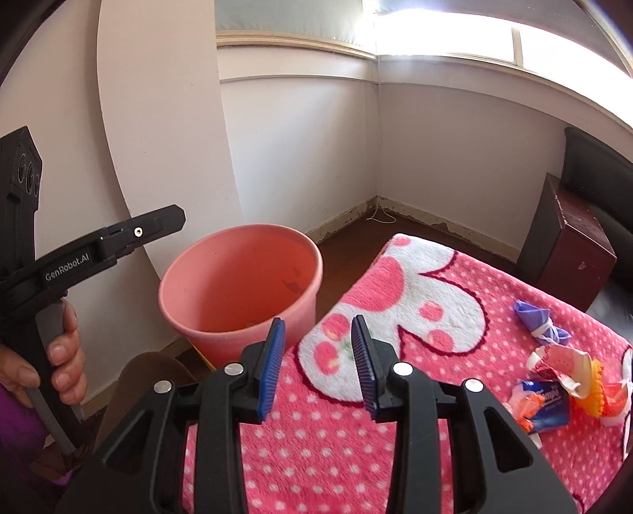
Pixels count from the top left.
Between point <318, 78> and point <485, 283>, which is further from where the shot was taken?
Point <318, 78>
What is the true 3D distance from point <485, 283> to point <318, 78>, in mm?
1002 mm
When you look at this picture and think about how far things are from the camera, which would you say is nearer, point <296, 127> or point <403, 199>?
Point <296, 127>
How much distance separates the camera from point <170, 333>, in mm?
714 mm
Find the distance between point <403, 199> and point <170, 333>. [mm]
1407 mm
Of point <371, 426> and point <462, 285>, which one is farther from the camera?
Point <462, 285>
Could you tell me how far apart point <296, 127> and point <371, 426> really are, in mm?
1001 mm
